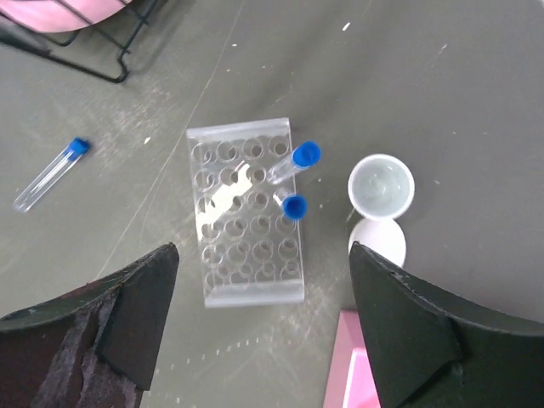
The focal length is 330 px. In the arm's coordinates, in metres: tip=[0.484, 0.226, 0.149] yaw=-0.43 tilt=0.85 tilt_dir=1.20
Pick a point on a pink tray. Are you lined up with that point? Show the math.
Pink tray: pixel (44, 16)
Spot straight below the gripper: (273, 231)
Offset right in the picture: about -0.165 m
Offset up in the picture: about 0.152 m
Picture right, in the arm's axes = (cos(yaw), sin(yaw)) = (cos(-0.43), sin(-0.43)) = (0.909, -0.417)
Picture up, in the arm's axes = (-sin(yaw), cos(yaw)) = (0.417, 0.909)
Move = offset right * picture right + offset up * picture up = -0.165 * (0.909, -0.417) + 0.152 * (0.417, 0.909) = (-0.087, 0.207) m
Goal = tip + move = (0.484, 0.226) + (-0.087, 0.207) = (0.397, 0.433) m
Distance to move = sqrt((-0.087)^2 + 0.207^2) = 0.225 m
Lined up (within 0.02 m)? 0.225 >= 0.02, so no
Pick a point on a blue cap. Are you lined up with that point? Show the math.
Blue cap: pixel (295, 206)
Spot straight below the gripper: (273, 231)
Offset right in the picture: about 0.014 m
Offset up in the picture: about 0.020 m
Picture right, in the arm's axes = (cos(yaw), sin(yaw)) = (cos(-0.43), sin(-0.43)) = (0.909, -0.417)
Picture up, in the arm's axes = (-sin(yaw), cos(yaw)) = (0.417, 0.909)
Move = offset right * picture right + offset up * picture up = 0.014 * (0.909, -0.417) + 0.020 * (0.417, 0.909) = (0.021, 0.012) m
Goal = tip + move = (0.484, 0.226) + (0.021, 0.012) = (0.505, 0.238) m
Distance to move = sqrt(0.021^2 + 0.012^2) = 0.024 m
Lined up (within 0.02 m)? 0.024 >= 0.02, so no
